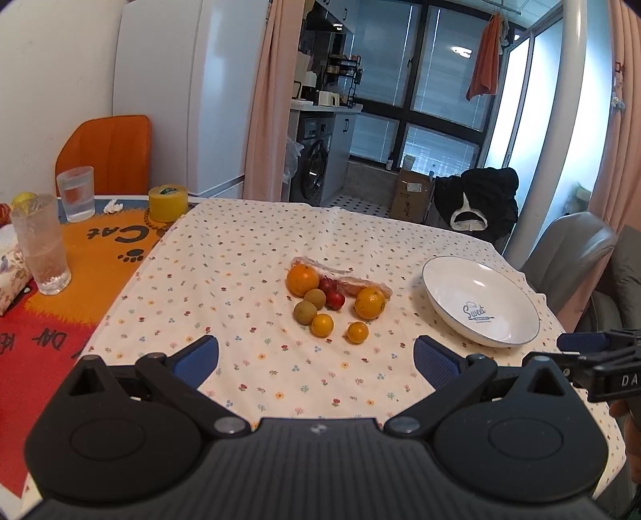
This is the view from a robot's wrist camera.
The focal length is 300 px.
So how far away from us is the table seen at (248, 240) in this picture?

0.48 meters.

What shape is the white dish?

The white dish is oval.

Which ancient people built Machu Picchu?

Machu Picchu was built by the Inca.

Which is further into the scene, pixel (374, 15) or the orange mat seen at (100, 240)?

Pixel (374, 15).

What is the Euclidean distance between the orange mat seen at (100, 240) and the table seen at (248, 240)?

0.27 meters.

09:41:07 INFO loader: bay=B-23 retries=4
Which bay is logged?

B-23

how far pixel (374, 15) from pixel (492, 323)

3.12 meters.

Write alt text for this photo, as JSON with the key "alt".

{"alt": "Black robot grippers in front of a table with a patterned cloth, a group of fruit and a white dish, with a kitchen area behind."}

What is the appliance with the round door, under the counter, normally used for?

Washing clothes

